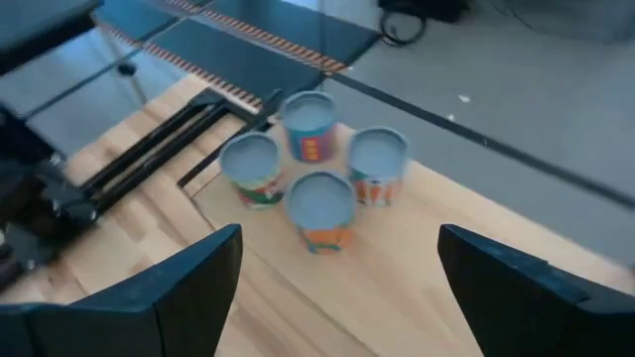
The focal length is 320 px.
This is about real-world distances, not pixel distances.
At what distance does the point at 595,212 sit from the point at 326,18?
82.21 inches

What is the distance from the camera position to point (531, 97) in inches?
70.51

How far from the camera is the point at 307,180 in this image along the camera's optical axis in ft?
1.032

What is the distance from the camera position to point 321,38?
2.314m

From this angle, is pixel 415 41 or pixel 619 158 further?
pixel 415 41

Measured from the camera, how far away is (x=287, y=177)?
385 mm

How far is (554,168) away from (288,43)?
71.38 inches

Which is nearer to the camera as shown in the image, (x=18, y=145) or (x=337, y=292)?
(x=337, y=292)

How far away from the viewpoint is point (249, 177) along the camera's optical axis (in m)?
0.328

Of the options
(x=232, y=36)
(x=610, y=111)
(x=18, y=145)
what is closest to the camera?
(x=18, y=145)

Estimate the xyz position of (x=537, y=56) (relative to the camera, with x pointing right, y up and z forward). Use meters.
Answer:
(1.372, 0.767, 1.975)

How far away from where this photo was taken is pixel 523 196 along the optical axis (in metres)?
1.460

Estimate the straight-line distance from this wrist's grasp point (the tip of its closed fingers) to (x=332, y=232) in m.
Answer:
0.181

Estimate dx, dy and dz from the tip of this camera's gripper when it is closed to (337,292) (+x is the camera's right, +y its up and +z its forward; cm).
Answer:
(1.0, -8.7, 19.4)

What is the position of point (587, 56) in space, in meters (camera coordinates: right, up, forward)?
(1.647, 0.750, 1.932)

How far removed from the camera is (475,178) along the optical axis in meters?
1.535

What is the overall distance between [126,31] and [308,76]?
69.47 inches

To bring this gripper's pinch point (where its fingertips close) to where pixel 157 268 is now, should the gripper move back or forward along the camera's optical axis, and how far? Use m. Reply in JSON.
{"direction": "back", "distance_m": 0.036}

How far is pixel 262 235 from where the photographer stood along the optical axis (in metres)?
0.344

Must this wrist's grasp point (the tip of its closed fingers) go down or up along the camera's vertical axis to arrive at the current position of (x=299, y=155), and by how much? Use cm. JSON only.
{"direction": "up", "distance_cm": 4.8}

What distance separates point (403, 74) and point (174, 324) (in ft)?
6.986

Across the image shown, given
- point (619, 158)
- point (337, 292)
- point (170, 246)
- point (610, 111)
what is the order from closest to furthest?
1. point (337, 292)
2. point (170, 246)
3. point (619, 158)
4. point (610, 111)

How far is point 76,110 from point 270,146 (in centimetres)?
248.9

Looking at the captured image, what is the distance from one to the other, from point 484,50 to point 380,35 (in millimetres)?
688

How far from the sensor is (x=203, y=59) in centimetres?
232.1

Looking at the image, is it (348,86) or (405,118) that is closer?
(405,118)

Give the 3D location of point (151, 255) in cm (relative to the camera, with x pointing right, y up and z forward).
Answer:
(-26.1, -12.0, 51.0)
